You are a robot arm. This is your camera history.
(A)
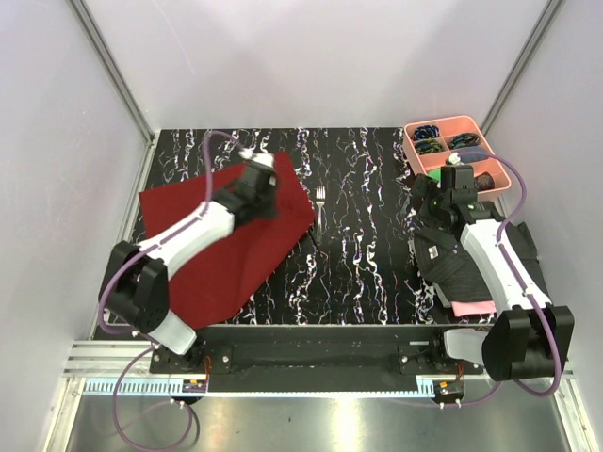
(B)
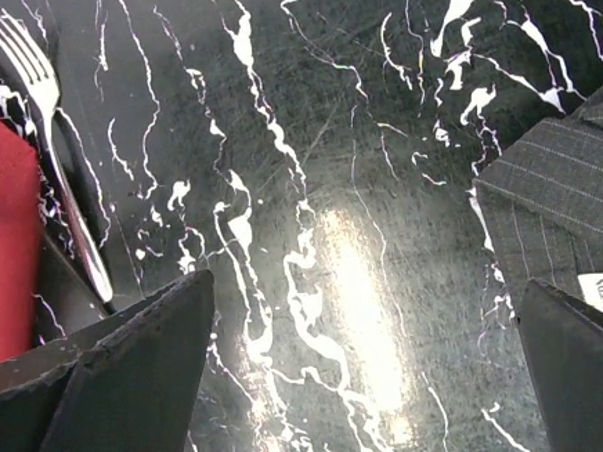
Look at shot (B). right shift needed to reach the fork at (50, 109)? no
